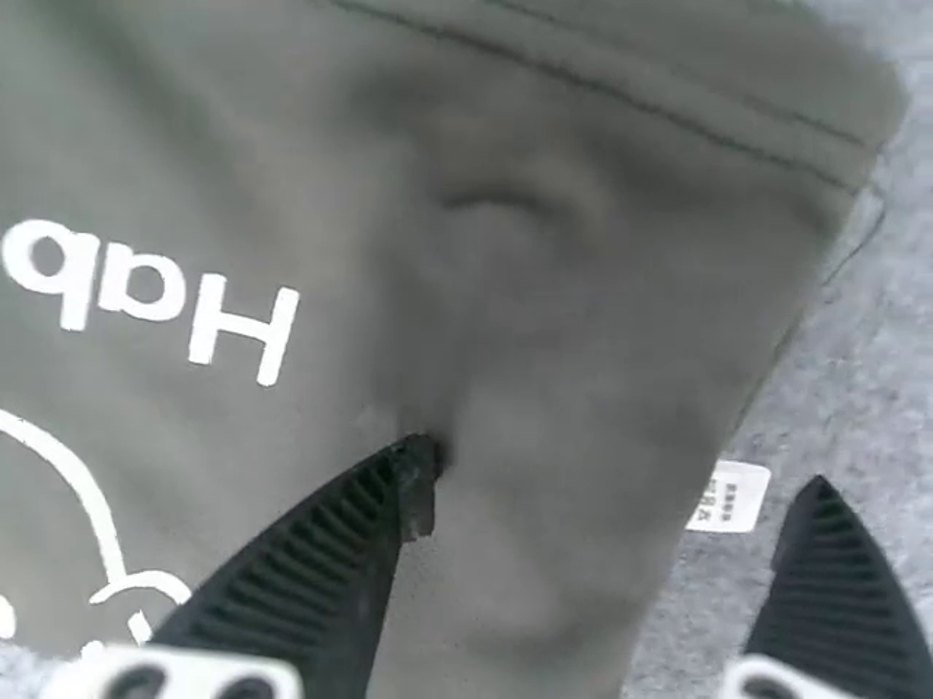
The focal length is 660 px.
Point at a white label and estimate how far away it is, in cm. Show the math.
Pixel: (725, 497)
Opposite edges: (704, 491), (760, 509)
Size in the image = sqrt((760 - 704)^2 + (509 - 491)^2) = 59 px
Actual size ≈ 1.3 cm
Depth = focal length * actual size / size in the image = 660 * 1.3 / 59 = 14.5 cm
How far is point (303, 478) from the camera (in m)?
0.149
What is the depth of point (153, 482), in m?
0.148
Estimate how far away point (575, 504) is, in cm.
15.0
